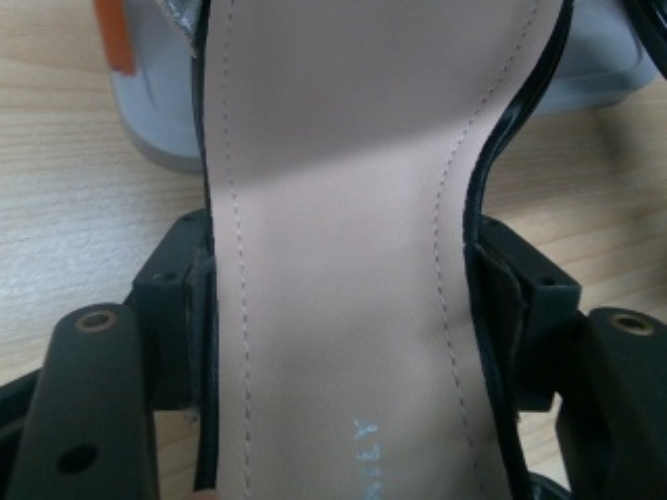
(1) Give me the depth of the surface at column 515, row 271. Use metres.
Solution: About 0.081 m.
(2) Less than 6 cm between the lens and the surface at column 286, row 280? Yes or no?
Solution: No.
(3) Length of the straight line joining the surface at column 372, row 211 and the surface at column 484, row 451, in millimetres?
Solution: About 44 mm.
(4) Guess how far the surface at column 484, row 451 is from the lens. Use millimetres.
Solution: About 74 mm.
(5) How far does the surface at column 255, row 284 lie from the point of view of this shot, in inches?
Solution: About 3.3 in.
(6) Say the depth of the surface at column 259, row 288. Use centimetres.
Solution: About 8.4 cm.
